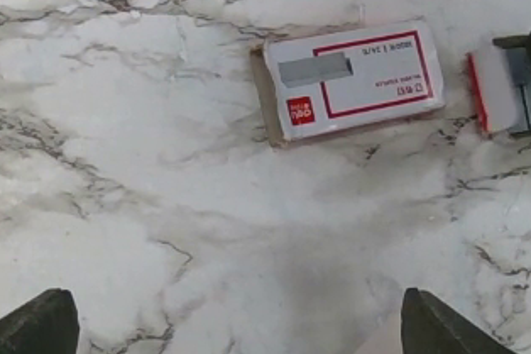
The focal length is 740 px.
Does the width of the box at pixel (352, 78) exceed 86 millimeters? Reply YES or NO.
NO
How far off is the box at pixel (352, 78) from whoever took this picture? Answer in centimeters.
27.7 centimeters
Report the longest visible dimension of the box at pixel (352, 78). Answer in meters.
0.071 meters
